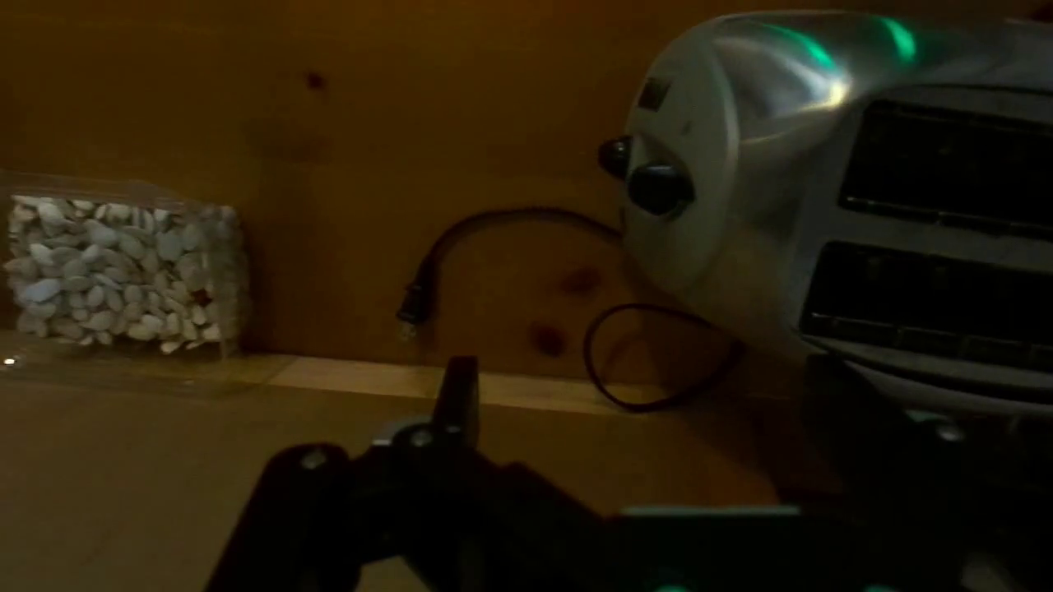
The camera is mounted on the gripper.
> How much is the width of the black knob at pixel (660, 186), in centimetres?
About 2.5 centimetres across.
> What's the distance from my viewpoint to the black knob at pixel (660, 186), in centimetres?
It's about 24.5 centimetres away.
